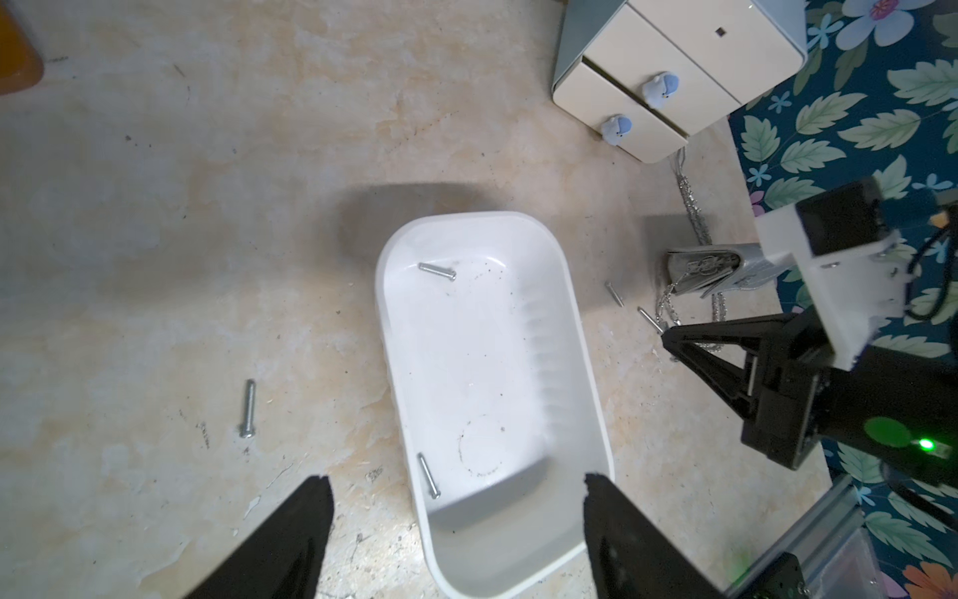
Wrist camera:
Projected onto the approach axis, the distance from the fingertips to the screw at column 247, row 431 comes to 100 millimeters.
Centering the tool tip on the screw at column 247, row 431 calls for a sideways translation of 147 millimeters left.
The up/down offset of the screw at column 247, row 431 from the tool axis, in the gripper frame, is 86 millimeters down.
